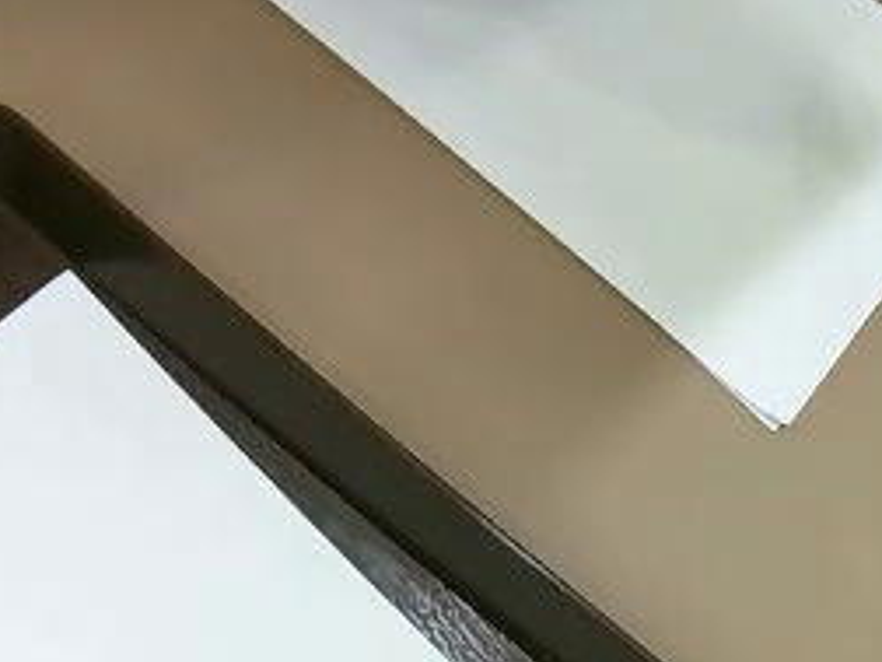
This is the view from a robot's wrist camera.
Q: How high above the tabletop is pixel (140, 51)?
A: roughly 0.0 inches
